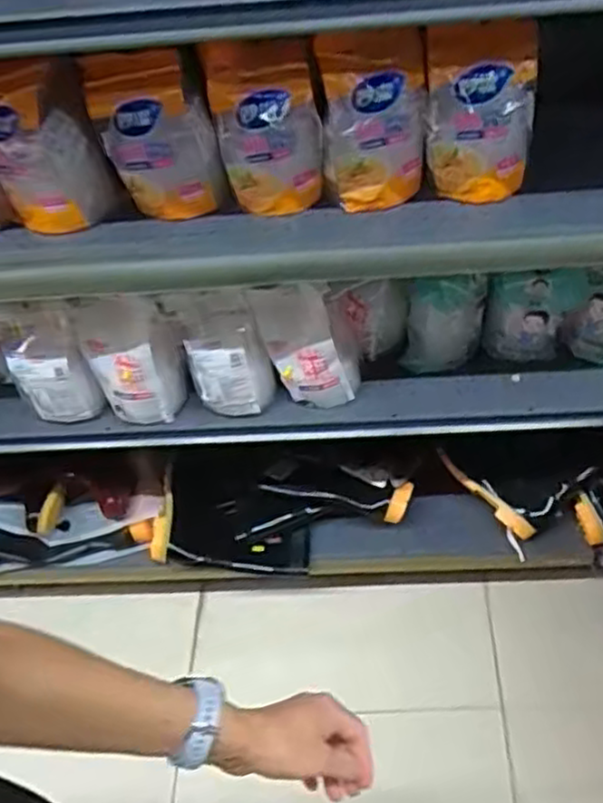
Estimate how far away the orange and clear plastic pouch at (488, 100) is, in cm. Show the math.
Edge pixels: (481, 22), (483, 204)
Actual span ≈ 21.3 cm
Apparent span = sqrt((483 - 481)^2 + (204 - 22)^2) = 182 px
Focal length ≈ 720 px
Depth = focal length * actual span / apparent span = 720 * 21.3 / 182 = 84.3 cm
